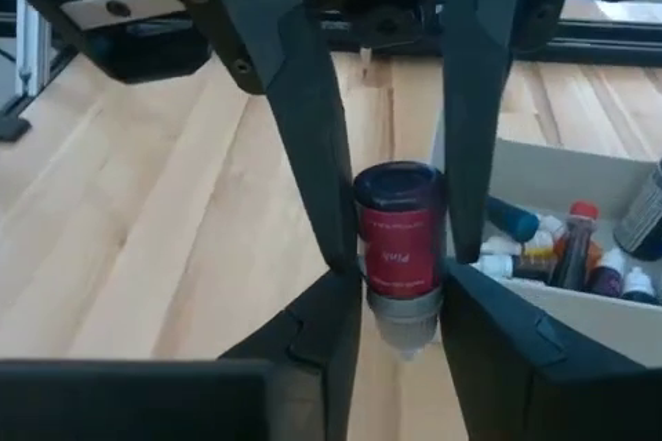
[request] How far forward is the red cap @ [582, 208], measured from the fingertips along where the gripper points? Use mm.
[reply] ~171 mm
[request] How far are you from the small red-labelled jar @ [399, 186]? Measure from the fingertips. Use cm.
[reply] ~3.0 cm
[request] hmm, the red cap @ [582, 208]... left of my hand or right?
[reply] right
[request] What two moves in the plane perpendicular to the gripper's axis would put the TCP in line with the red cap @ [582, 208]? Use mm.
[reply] right by 129 mm, then down by 53 mm
